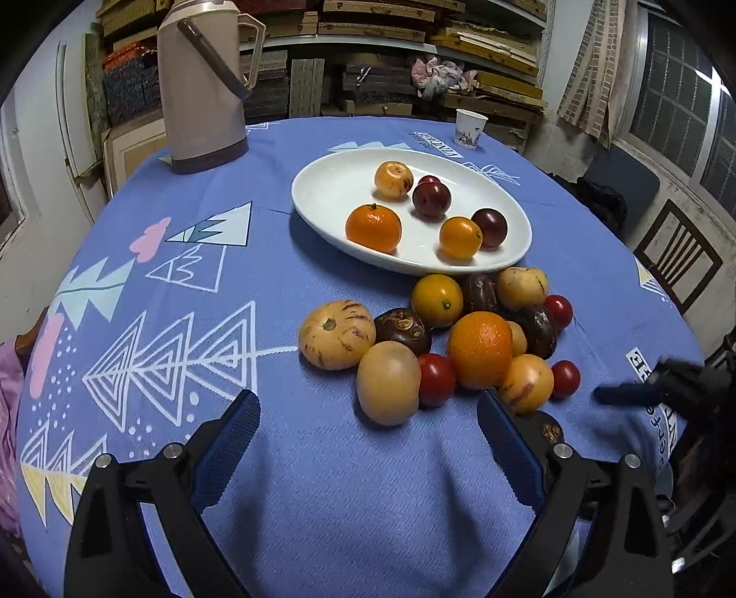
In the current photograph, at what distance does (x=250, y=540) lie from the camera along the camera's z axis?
102 millimetres

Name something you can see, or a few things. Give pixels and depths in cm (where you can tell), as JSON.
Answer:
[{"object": "white plate", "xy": [331, 184], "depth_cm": 30.7}, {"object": "paper cup", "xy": [470, 128], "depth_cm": 48.7}, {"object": "tan oval fruit", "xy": [389, 383], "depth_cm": 13.4}, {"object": "thermos", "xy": [203, 88]}, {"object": "blue tablecloth", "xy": [193, 285], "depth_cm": 21.2}]

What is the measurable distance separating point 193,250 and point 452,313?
0.249 meters

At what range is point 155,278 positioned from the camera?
0.214m

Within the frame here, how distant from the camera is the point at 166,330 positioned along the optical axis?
0.590 feet

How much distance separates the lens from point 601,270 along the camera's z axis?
11.16 inches

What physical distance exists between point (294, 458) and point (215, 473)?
7.5 cm

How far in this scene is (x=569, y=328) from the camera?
214mm

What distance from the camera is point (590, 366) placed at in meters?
0.187

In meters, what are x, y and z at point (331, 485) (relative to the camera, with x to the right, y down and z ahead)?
(-0.020, 0.092, 0.130)

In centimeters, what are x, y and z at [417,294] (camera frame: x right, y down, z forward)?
(3.3, -1.3, 18.9)

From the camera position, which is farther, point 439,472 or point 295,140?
point 295,140

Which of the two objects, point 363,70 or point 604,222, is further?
point 363,70

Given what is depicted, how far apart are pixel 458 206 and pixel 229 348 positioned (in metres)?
0.294

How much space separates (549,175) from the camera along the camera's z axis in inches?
44.79

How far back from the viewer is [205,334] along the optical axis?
18.3 centimetres

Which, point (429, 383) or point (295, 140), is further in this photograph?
point (295, 140)

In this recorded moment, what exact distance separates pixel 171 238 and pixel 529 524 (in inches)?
15.93
